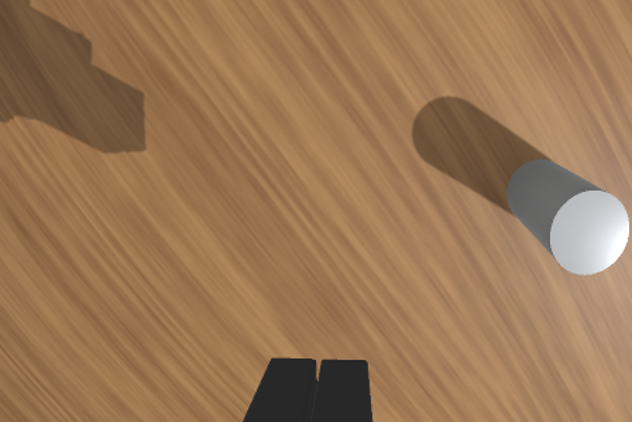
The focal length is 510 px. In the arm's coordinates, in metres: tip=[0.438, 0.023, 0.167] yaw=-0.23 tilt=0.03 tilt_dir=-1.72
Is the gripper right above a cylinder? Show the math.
Cylinder: pixel (569, 216)
Where the gripper would land: (346, 232)
Offset right in the image ~ 0.073 m
Offset up in the image ~ 0.025 m
Image right, in the arm's axes = (cos(yaw), sin(yaw)) = (cos(-0.23), sin(-0.23)) = (0.974, -0.228)
Image up, in the arm's axes = (-sin(yaw), cos(yaw)) = (0.228, 0.974)
Move = offset right * image right + offset up * image up = 0.073 * (0.974, -0.228) + 0.025 * (0.228, 0.974) = (0.077, 0.008) m
Goal = tip + move = (0.438, 0.023) + (0.077, 0.008) = (0.515, 0.031) m
Length of the move = sqrt(0.077**2 + 0.008**2) = 0.077 m
Lined up (within 0.02 m)? 0.077 >= 0.02, so no
